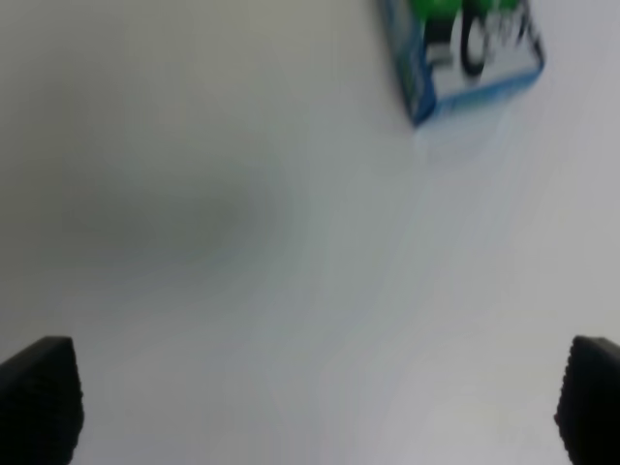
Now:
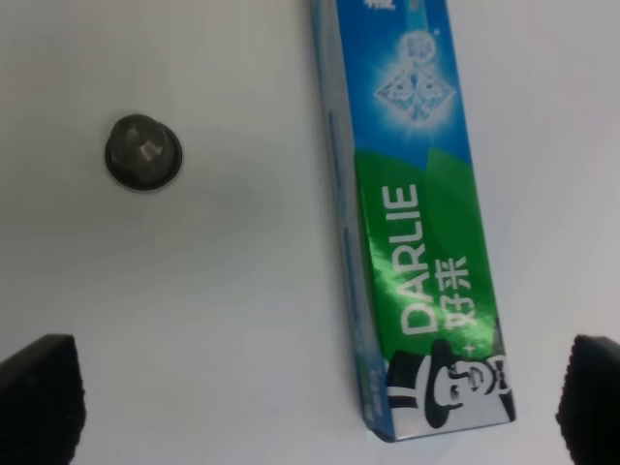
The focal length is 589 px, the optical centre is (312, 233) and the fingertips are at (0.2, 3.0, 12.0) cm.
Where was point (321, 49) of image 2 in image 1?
out of view
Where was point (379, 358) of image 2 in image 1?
[415, 31]
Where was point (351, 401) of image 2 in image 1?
[398, 104]
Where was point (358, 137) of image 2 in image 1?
out of view
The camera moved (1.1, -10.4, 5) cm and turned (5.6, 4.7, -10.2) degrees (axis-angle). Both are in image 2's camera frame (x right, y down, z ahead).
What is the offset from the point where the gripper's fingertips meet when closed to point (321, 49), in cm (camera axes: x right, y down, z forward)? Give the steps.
Same point in image 1: out of view, so can't triangulate
Depth ≈ 29.9 cm
Right of the camera ≈ 0.4 cm
Down from the camera ≈ -9.2 cm
From the fingertips = (right, down, depth) - fingertips = (0.4, -9.2, 29.9) - (0.2, 3.0, 12.0) = (0.2, -12.2, 17.9) cm
Between the fingers? no
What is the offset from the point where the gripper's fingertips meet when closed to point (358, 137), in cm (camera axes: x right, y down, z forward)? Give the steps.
Same point in image 1: out of view, so can't triangulate
Depth ≈ 25.9 cm
Right of the camera = (x - centre x) · depth / focal length = (358 - 312) · 25.9 / 589 = 2.0 cm
Down from the camera = (y - centre y) · depth / focal length = (137 - 233) · 25.9 / 589 = -4.2 cm
From the fingertips = (right, down, depth) - fingertips = (2.0, -4.2, 25.9) - (0.2, 3.0, 12.0) = (1.8, -7.2, 13.9) cm
Between the fingers? no
